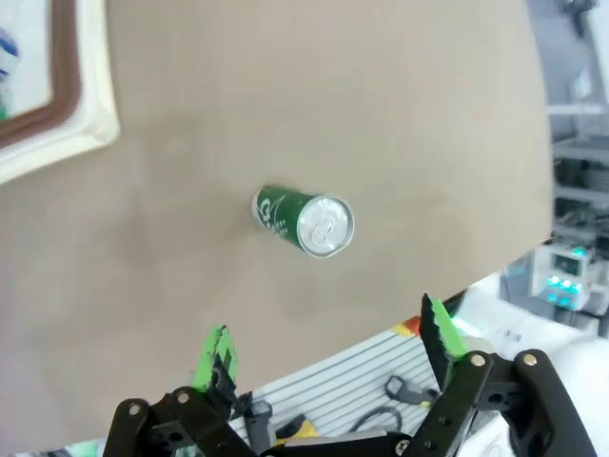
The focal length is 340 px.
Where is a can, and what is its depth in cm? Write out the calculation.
Pixel: (314, 221)
Edges: (297, 245), (307, 193)
Span in the image = √((307 − 297)² + (245 − 193)²) = 53 px
True span ≈ 4.4 cm
Depth = focal length × true span / span in the image = 340 × 4.4 / 53 = 28.2 cm
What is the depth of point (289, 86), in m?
0.370
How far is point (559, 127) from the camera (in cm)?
242.9
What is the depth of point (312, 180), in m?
0.408
